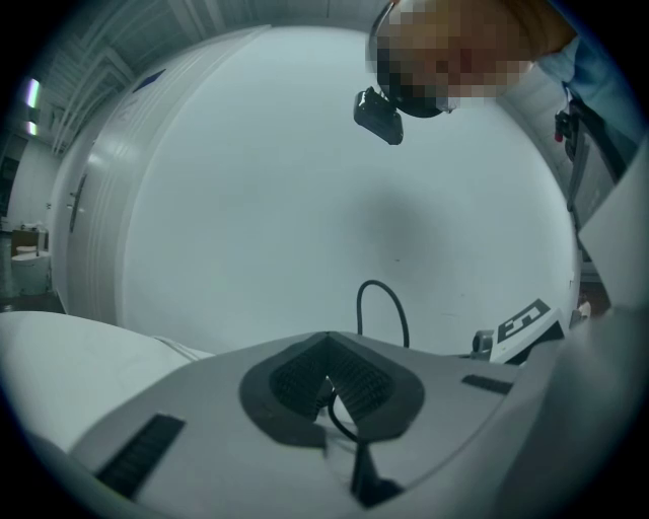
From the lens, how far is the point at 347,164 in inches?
9.63

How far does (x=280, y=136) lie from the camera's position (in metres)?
0.236

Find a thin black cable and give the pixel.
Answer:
(340, 424)

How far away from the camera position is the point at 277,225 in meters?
0.252

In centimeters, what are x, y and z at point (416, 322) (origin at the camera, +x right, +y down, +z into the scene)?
(18.0, 12.9, 26.9)

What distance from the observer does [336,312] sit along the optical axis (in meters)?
0.272

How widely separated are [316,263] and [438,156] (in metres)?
0.337

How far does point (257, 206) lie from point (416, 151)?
0.325 m

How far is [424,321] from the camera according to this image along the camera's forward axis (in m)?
0.269

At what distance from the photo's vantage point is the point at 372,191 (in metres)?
0.249

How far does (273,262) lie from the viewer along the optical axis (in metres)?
0.259

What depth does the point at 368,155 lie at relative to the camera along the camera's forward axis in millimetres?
244

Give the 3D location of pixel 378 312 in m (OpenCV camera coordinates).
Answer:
(0.098, 0.102, 0.270)

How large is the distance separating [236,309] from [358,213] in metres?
0.294

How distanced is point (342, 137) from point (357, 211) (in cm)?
14.7
